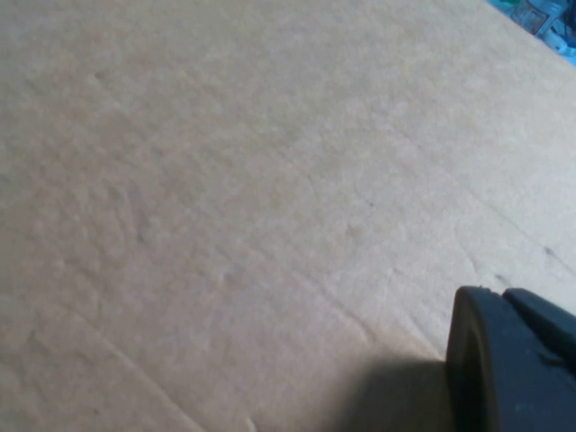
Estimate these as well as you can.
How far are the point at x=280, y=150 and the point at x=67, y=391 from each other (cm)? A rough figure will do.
That's roughly 13 cm.
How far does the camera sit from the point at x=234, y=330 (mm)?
Approximately 184 mm.
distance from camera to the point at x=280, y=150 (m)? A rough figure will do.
The camera is 0.24 m from the point at x=280, y=150.
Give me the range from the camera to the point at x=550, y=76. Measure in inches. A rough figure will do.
It's 14 in away.
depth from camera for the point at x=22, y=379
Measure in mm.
About 154 mm from the camera.
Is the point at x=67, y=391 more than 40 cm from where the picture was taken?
Nope
